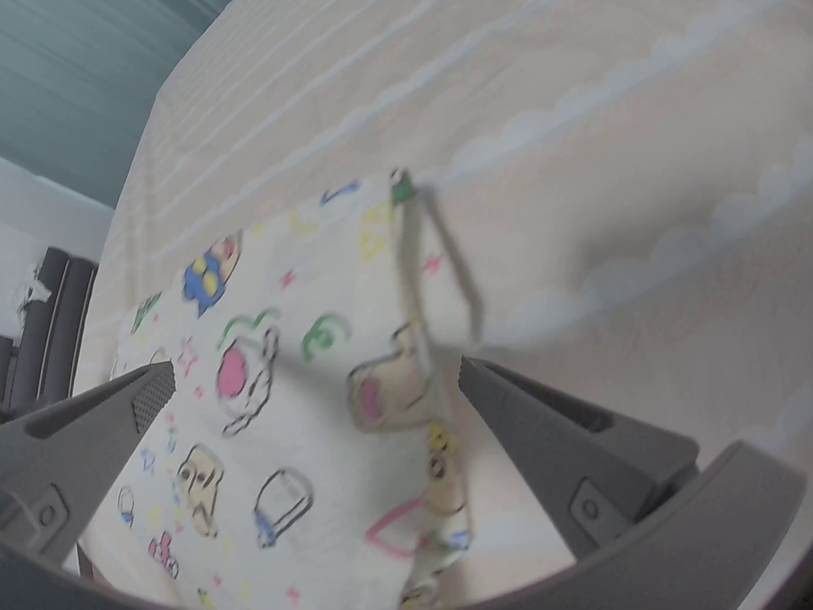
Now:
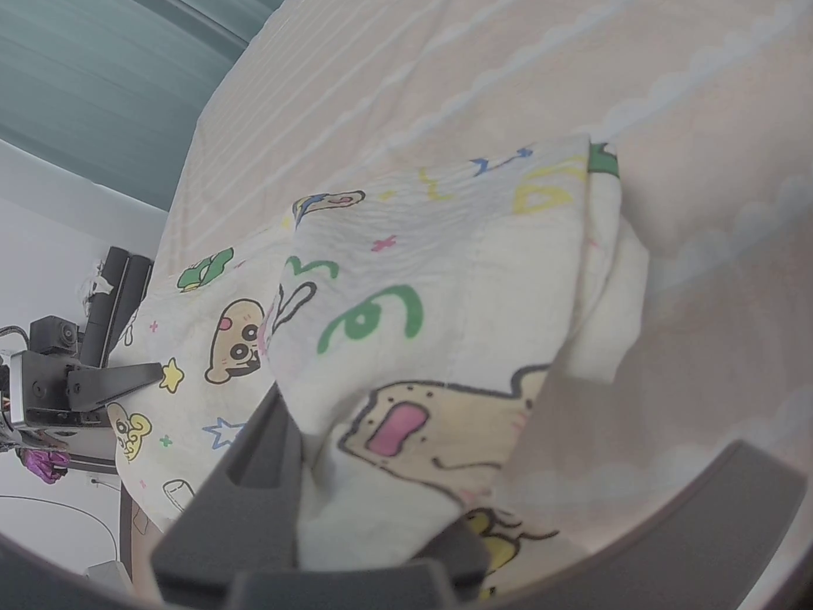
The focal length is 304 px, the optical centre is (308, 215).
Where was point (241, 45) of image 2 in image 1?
[211, 18]
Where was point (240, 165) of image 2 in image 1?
[245, 92]
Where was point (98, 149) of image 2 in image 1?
[40, 134]
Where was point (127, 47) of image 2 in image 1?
[84, 12]
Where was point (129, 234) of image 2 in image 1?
[69, 234]
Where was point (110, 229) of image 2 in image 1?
[48, 228]
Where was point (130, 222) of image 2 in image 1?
[70, 220]
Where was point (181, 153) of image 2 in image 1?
[133, 141]
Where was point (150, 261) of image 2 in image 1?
[92, 265]
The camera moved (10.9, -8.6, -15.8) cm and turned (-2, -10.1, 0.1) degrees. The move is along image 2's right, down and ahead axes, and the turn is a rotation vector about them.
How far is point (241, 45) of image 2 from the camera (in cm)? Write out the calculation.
Match in image 1: (211, 18)
Lens distortion: too large to triangulate
Estimated depth: about 139.4 cm
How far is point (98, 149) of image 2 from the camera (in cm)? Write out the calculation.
Match in image 1: (40, 134)
Lens distortion: too large to triangulate
Estimated depth: about 186.0 cm
